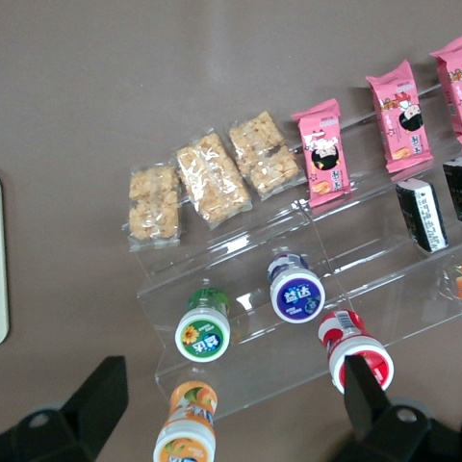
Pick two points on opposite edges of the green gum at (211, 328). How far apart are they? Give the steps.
Physical span ≈ 5.1 cm
Edges: (184, 315), (229, 337)
Span in pixels = √((229 − 184)² + (337 − 315)²) = 50 px
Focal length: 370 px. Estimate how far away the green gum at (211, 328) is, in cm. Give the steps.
Distance from the camera = focal length × physical span ÷ span in pixels = 370 × 5.1 ÷ 50 = 37.7 cm
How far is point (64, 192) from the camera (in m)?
0.510
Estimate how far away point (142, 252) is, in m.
0.529
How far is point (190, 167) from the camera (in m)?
0.487
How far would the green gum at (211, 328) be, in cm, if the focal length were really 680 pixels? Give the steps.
Distance from the camera = focal length × physical span ÷ span in pixels = 680 × 5.1 ÷ 50 = 69.4 cm
